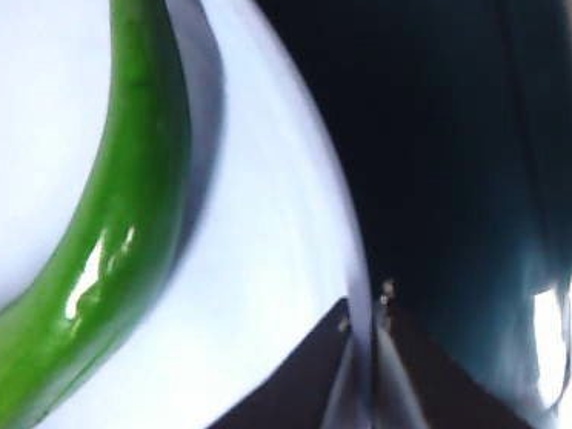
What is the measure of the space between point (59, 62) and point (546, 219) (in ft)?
0.390

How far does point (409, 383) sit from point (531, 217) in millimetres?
74

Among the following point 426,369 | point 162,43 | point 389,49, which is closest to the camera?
point 426,369

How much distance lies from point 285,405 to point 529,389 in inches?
3.66

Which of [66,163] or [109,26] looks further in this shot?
[66,163]

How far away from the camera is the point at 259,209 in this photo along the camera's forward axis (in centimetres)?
14.9

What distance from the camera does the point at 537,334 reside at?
0.158 m

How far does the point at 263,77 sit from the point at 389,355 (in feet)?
0.195

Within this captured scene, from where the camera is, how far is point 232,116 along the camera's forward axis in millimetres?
146

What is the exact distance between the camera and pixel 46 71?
0.567ft

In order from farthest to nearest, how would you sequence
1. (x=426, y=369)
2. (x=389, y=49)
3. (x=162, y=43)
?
(x=389, y=49) → (x=162, y=43) → (x=426, y=369)

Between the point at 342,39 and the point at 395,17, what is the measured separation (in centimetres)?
1.6

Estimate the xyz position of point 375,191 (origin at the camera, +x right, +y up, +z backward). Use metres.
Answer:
(0.023, 0.006, -0.175)

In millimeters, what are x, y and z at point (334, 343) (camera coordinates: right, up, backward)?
(8, -20, -109)

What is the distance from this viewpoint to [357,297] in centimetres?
12.0

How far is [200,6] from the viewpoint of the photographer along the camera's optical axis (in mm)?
140

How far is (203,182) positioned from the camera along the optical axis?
0.158 meters

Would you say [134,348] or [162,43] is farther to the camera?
[134,348]

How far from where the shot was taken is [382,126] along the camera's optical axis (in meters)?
0.171

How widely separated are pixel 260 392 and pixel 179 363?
0.084 meters

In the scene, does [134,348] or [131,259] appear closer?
[131,259]

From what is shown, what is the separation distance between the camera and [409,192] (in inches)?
6.67

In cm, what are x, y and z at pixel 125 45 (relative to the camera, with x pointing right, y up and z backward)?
(-3.2, 3.4, -14.3)
